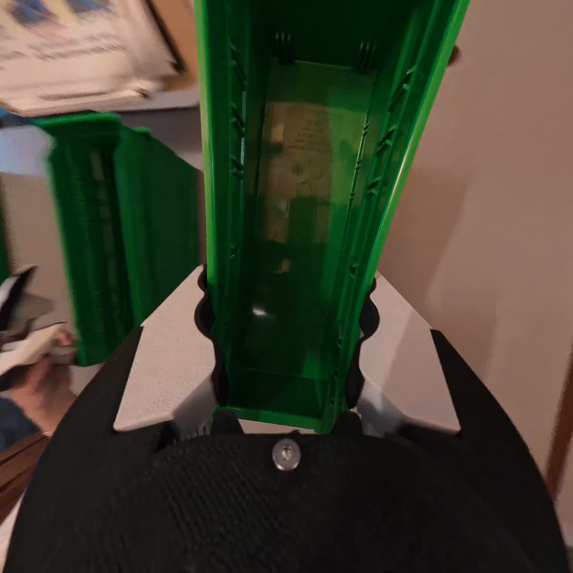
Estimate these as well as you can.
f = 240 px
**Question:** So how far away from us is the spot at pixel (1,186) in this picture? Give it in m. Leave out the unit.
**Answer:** 0.468

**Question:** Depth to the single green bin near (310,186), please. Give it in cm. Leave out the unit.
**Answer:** 18.7

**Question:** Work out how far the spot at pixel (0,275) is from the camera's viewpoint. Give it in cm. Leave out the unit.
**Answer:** 48.9

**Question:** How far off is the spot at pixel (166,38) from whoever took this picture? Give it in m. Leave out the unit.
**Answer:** 0.217

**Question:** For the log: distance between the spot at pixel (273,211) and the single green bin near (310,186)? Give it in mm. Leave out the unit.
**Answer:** 34

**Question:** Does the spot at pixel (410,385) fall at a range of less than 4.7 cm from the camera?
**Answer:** No.

